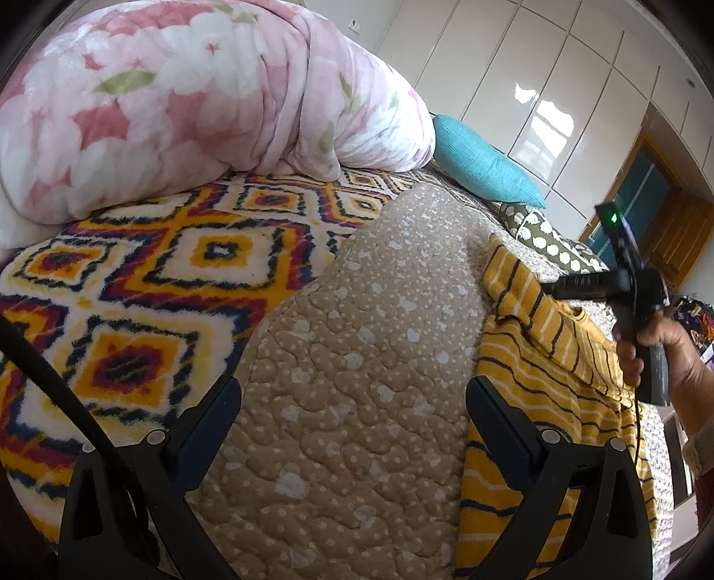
Which is closer: point column 435, row 139, point column 551, row 202? point column 435, row 139
How much farther away does point column 446, row 101 sit than point column 453, row 464? A rough figure will do. around 1393 millimetres
Depth estimate for point column 320, row 241, please. A rough figure will do. around 265 millimetres
Report the depth value at point column 188, row 388. A rough figure will do. around 122 millimetres
Please verify whether the lens is less than 260 millimetres from point column 404, row 340. (Y/N) Y
